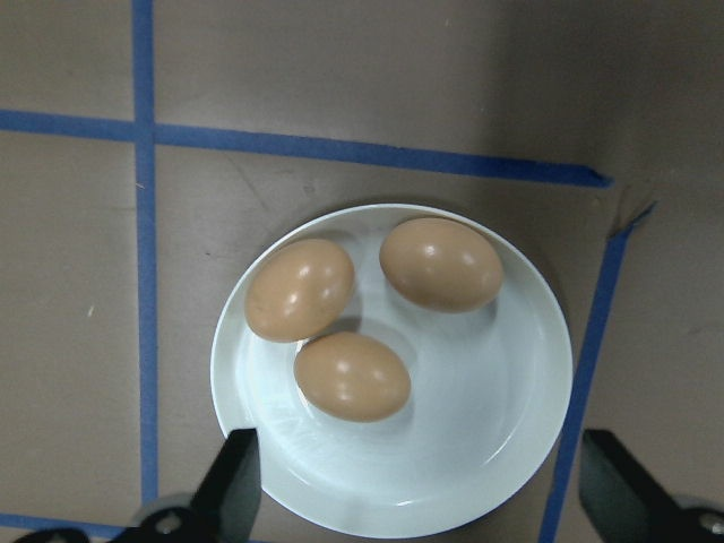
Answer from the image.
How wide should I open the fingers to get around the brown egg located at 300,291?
2.2 inches
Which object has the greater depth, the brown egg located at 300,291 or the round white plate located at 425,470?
the round white plate
